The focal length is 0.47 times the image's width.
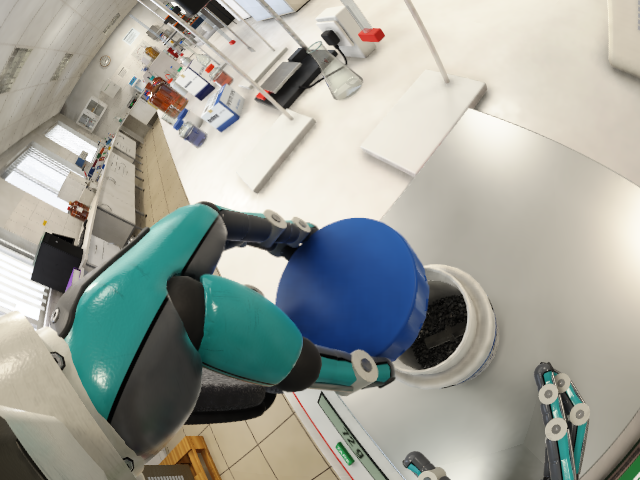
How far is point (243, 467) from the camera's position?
1.332 meters

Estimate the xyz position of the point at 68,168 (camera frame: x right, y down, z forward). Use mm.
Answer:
(-4673, -1329, 4116)

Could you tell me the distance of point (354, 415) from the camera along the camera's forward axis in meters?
0.235

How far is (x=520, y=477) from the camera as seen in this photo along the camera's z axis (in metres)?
0.135

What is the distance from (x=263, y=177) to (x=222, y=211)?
604 mm

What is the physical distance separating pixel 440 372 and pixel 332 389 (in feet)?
0.305

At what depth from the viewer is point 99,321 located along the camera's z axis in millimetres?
39

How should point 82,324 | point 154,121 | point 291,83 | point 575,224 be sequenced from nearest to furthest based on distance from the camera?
point 82,324
point 575,224
point 291,83
point 154,121

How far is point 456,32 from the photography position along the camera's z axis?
1.691ft

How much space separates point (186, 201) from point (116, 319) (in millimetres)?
3357

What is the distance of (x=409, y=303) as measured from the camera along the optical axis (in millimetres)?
92

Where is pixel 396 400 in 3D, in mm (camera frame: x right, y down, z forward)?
(64, 134, 221)

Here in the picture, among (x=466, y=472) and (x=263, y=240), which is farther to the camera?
(x=466, y=472)

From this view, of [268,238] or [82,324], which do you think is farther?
[268,238]

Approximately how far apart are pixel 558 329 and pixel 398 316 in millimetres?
173

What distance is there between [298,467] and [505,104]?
5.202ft

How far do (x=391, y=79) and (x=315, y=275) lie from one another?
1.971 feet

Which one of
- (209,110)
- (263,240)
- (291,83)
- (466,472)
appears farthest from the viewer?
(209,110)

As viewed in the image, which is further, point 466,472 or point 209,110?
point 209,110

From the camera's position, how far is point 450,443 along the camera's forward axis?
0.180 m

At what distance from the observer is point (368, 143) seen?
0.512m

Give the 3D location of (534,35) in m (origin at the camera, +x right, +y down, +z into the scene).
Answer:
(0.423, -0.404, 0.389)

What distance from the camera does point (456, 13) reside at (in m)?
0.540
